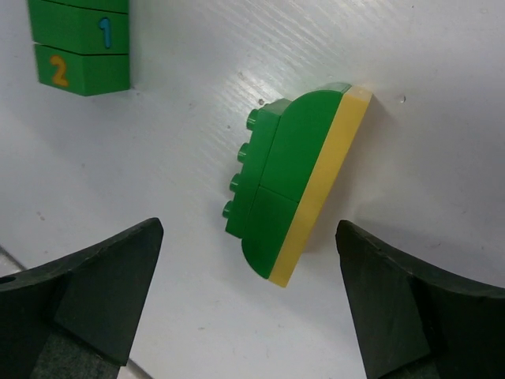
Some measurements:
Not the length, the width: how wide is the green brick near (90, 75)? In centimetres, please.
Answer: 1.8 centimetres
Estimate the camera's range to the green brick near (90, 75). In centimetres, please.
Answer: 14.8 centimetres
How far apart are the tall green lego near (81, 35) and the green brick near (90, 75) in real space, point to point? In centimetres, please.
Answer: 1.8 centimetres
